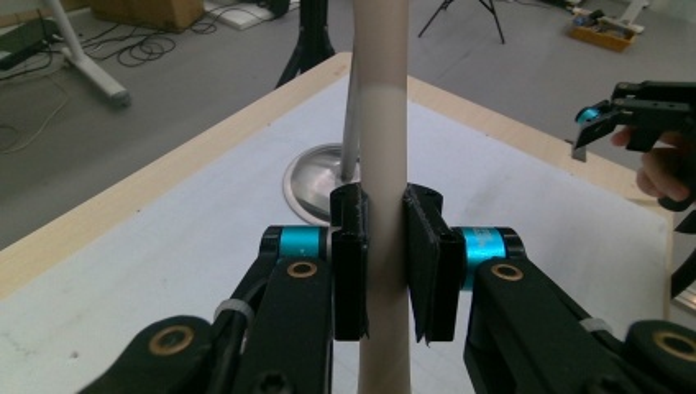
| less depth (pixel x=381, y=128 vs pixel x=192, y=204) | Pixel x=381, y=128 |
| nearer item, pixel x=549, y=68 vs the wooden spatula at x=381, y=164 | The wooden spatula at x=381, y=164 |
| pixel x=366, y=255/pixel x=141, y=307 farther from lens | Pixel x=141, y=307 |
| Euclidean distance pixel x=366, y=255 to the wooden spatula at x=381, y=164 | 2.7 cm |
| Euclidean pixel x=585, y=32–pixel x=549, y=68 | 65.1 cm |
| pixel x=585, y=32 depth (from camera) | 250.7 cm |
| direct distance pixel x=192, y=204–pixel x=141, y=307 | 12.3 cm |
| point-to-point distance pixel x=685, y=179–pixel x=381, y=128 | 35.6 cm |
